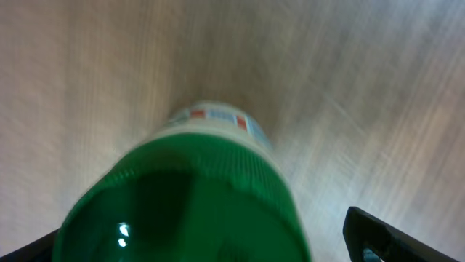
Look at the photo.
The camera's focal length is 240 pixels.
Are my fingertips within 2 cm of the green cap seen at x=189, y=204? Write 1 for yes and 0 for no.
0
